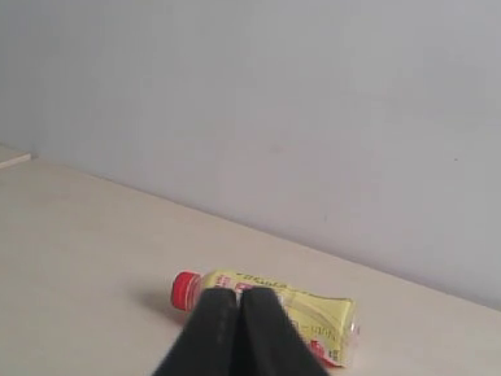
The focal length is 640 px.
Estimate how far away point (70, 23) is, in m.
1.027
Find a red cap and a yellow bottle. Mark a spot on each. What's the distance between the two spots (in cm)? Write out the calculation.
Red cap: pixel (182, 282), depth ≈ 70.3 cm
Yellow bottle: pixel (323, 320), depth ≈ 61.9 cm
Gap in the image plane ≈ 14.5 cm
Depth gap = 70.3 - 61.9 = 8.4 cm
Straight-line distance = √(gap in the image plane² + depth gap²) = √(14.5² + 8.4²) = 16.8 cm
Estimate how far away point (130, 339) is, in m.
0.681
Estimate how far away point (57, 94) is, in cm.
109.7
